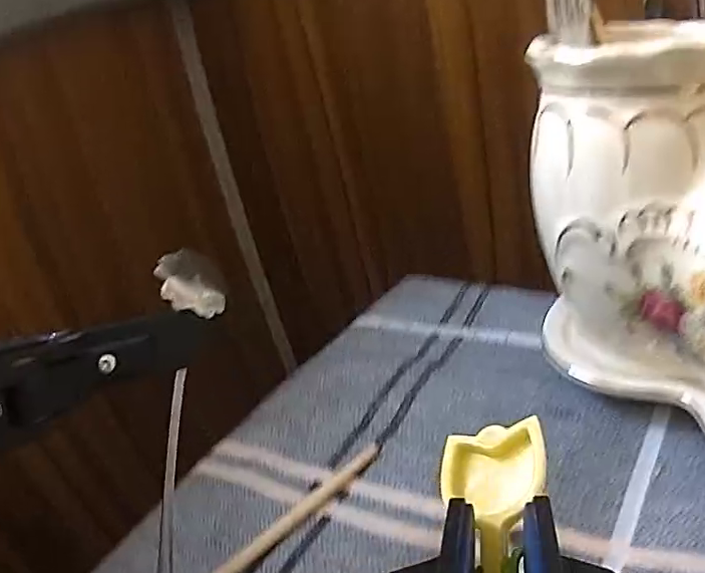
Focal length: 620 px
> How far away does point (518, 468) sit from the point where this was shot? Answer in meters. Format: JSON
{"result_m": 0.127}
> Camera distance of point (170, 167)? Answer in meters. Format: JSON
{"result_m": 0.587}
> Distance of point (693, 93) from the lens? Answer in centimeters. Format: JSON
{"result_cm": 17.2}
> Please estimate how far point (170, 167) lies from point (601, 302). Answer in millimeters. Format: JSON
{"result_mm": 477}
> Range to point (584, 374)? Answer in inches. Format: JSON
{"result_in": 9.5}
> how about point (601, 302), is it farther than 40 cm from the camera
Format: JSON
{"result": false}
